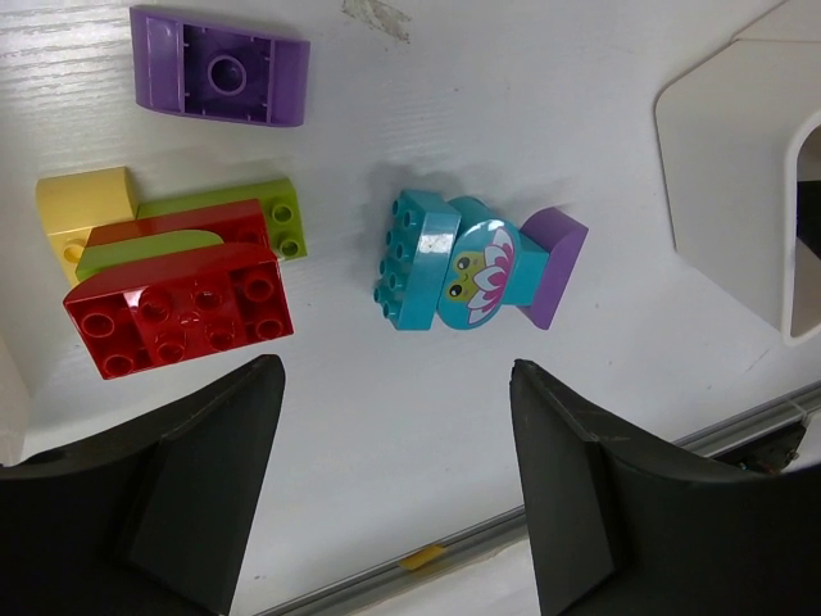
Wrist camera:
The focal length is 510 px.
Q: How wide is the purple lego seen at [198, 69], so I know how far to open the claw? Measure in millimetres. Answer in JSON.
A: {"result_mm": 31}
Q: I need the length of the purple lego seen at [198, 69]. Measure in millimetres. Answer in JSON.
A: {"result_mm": 60}
